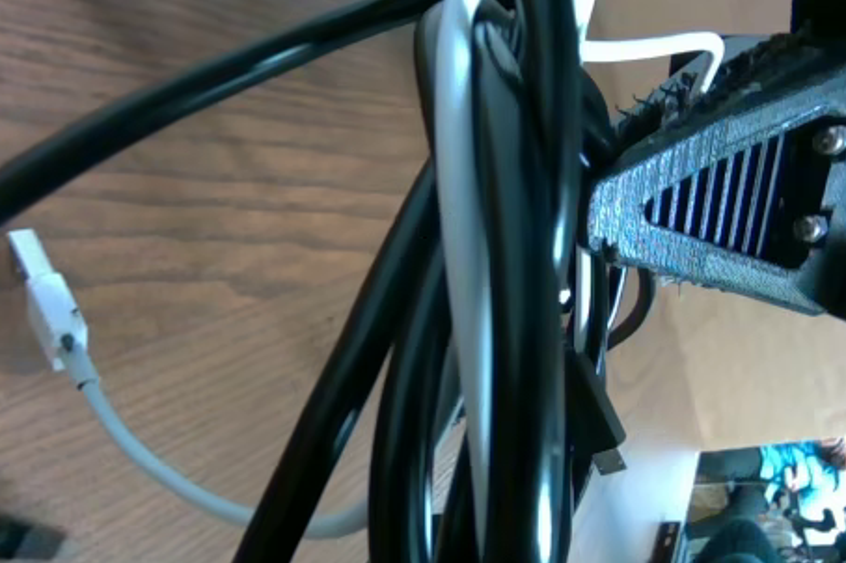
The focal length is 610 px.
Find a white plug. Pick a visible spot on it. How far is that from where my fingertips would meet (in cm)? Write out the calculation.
Where the fingertips would meet: at (454, 539), depth ≈ 9.5 cm
White plug: at (53, 312), depth ≈ 16.7 cm
Ahead = object depth - fingertip depth = 16.7 - 9.5 = 7.2 cm
Right of the fingertips ≈ -11.2 cm
Down from the fingertips ≈ -3.7 cm
Straight-line distance = sqrt(ahead^2 + right^2 + down^2) = sqrt(7.2^2 + (-11.2)^2 + (-3.7)^2) = 13.8 cm
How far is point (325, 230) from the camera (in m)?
0.280
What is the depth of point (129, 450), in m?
0.177
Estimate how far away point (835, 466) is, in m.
3.088
